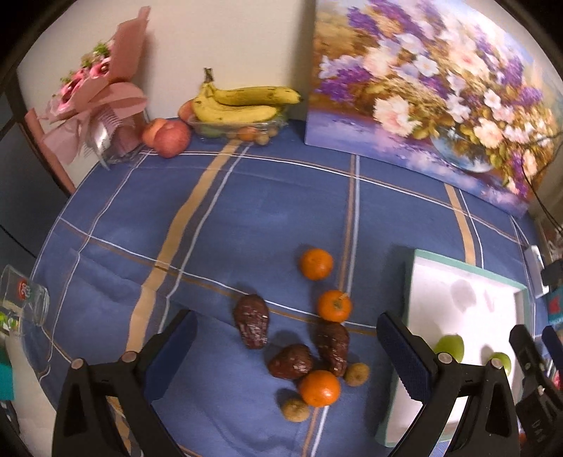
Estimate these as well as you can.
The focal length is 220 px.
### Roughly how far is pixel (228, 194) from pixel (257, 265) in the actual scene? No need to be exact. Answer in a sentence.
Going straight from pixel (228, 194) to pixel (257, 265) covers 12 centimeters.

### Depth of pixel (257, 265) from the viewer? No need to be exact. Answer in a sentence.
Seen from the camera, pixel (257, 265) lies at a depth of 24 centimeters.

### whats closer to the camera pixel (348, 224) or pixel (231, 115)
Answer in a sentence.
In the comparison between pixel (348, 224) and pixel (231, 115), the closer to the camera is pixel (348, 224).

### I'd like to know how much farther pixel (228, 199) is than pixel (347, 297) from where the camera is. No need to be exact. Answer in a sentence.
The front-to-back separation from pixel (347, 297) back to pixel (228, 199) is 9 centimeters.

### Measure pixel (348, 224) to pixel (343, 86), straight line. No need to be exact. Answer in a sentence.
The real-world distance between pixel (348, 224) and pixel (343, 86) is approximately 23 centimeters.

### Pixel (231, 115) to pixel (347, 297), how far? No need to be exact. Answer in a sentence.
The straight-line distance between pixel (231, 115) and pixel (347, 297) is 34 centimeters.

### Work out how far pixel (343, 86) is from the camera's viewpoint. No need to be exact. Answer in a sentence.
The camera sees pixel (343, 86) at a depth of 26 centimeters.

